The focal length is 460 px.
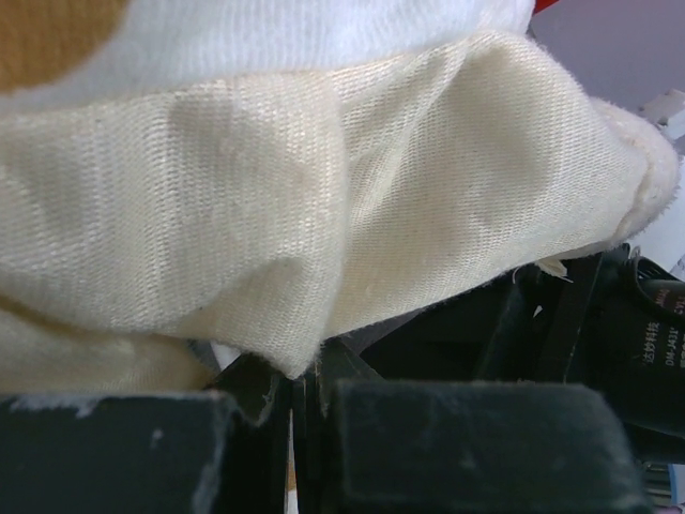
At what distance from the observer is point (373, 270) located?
0.101 meters

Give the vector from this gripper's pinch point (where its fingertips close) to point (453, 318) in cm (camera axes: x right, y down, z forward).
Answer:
(6.2, 0.9, 6.0)

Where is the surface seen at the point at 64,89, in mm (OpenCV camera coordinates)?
(-37, -22, 59)

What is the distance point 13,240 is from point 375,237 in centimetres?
6.6

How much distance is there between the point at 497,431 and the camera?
0.033 metres

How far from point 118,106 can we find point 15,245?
25 millimetres

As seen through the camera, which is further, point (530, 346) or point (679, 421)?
point (530, 346)

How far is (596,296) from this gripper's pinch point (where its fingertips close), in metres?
0.112

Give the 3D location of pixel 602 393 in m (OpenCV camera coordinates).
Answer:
(0.094, 0.049, 0.173)

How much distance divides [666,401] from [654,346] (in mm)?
18

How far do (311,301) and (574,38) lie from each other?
57.9cm

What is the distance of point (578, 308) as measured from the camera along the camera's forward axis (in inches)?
6.84

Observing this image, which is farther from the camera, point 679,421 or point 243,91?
point 679,421

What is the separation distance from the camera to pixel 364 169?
9.1 centimetres

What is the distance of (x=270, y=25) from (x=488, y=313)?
6.32 inches

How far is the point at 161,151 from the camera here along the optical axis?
0.067m

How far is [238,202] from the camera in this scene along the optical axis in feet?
0.241

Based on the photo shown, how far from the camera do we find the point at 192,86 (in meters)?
0.065

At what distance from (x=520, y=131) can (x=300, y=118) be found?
0.046m

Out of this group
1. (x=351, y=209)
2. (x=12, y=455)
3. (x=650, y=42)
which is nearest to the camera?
(x=12, y=455)

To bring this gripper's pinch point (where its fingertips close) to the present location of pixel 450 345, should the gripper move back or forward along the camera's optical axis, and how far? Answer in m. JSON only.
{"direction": "forward", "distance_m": 0.054}

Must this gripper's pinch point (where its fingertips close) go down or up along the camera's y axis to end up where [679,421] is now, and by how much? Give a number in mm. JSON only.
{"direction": "down", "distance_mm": 36}

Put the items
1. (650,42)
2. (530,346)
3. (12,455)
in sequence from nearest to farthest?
(12,455) < (530,346) < (650,42)

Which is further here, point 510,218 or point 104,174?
point 510,218

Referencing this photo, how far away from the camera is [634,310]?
17.4 cm

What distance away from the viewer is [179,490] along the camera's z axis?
1.14 inches

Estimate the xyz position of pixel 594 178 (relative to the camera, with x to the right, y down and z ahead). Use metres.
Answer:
(0.054, -0.017, 0.103)
